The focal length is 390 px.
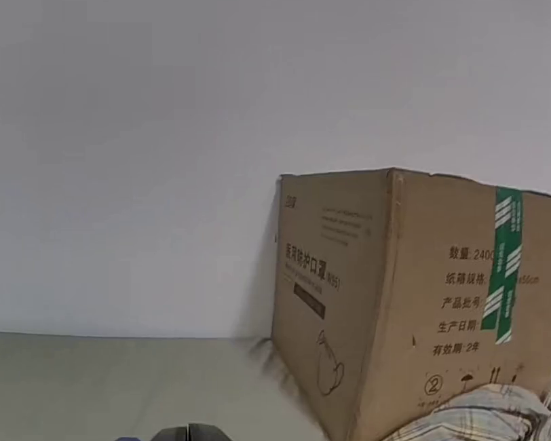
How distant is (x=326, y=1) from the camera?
3.775 feet

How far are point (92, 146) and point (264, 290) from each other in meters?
0.673

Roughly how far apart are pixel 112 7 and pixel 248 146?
597 millimetres

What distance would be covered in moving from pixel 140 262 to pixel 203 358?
1.113ft

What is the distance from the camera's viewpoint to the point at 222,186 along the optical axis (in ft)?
3.675

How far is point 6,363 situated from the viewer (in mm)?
751

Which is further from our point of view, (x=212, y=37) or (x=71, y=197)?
(x=212, y=37)

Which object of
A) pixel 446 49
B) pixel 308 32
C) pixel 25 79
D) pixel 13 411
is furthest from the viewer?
pixel 446 49

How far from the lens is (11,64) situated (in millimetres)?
916

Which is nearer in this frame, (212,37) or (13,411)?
(13,411)

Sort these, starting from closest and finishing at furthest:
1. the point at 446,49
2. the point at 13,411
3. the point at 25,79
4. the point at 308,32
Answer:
1. the point at 13,411
2. the point at 25,79
3. the point at 308,32
4. the point at 446,49

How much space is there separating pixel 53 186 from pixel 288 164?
69.9 centimetres

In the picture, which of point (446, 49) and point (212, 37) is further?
point (446, 49)

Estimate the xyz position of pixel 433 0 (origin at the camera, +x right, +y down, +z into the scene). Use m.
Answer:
(0.622, -0.822, 1.254)

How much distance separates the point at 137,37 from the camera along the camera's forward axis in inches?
39.91

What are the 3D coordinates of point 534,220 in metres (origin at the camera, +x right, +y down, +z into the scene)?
(0.505, -0.014, 0.655)

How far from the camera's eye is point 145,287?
1.081m

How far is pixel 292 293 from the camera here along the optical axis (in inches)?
39.96

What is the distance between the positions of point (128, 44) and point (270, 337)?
3.293 feet

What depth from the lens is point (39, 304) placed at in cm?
99.3

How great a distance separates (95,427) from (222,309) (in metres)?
0.600

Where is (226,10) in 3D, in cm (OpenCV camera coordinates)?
(-12.3, -64.5, 107.5)

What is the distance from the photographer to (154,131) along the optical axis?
3.454ft
